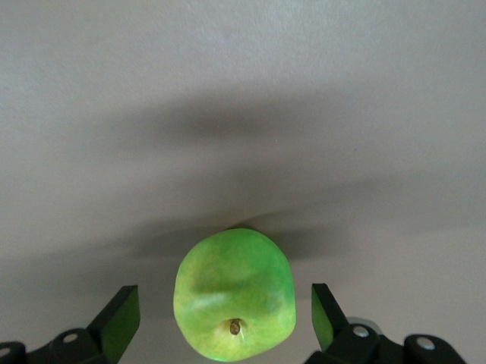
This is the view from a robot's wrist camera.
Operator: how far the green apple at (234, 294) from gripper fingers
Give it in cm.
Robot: Estimated at 0.6 cm.
